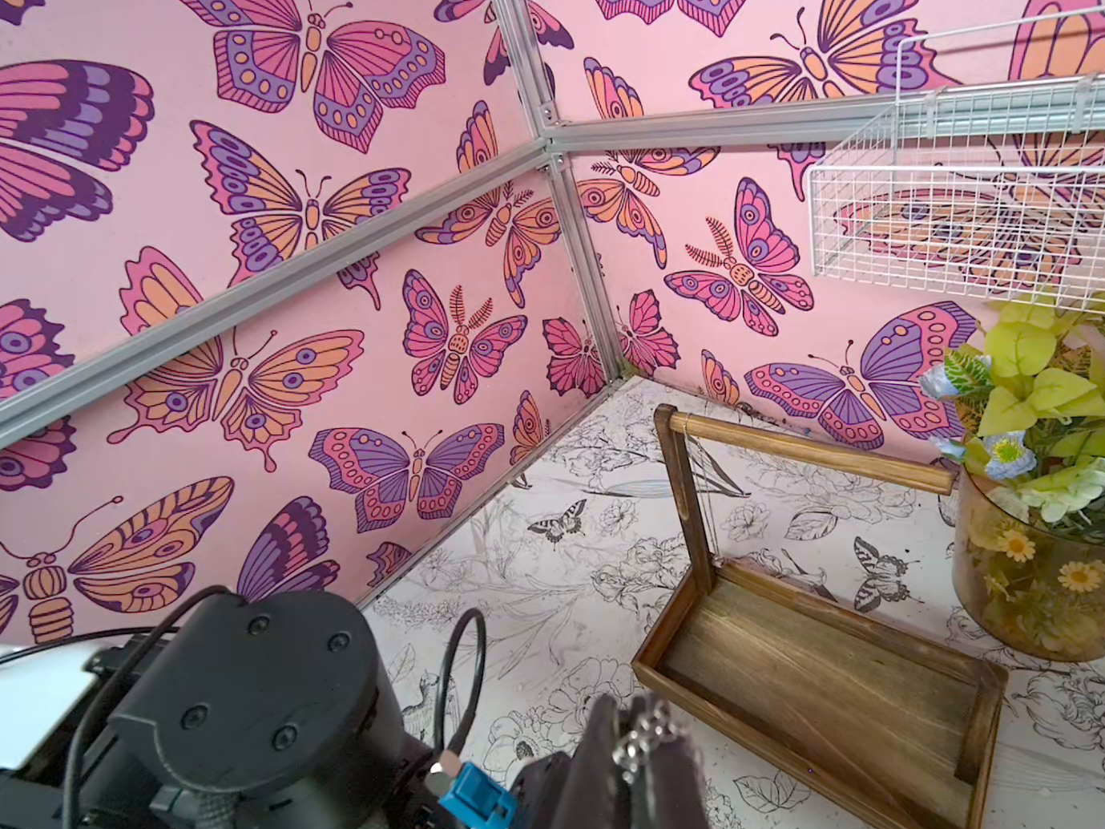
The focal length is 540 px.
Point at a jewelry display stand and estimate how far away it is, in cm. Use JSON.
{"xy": [812, 690], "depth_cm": 51.9}
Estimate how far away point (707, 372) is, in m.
0.899
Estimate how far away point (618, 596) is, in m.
0.657
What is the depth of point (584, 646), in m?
0.617
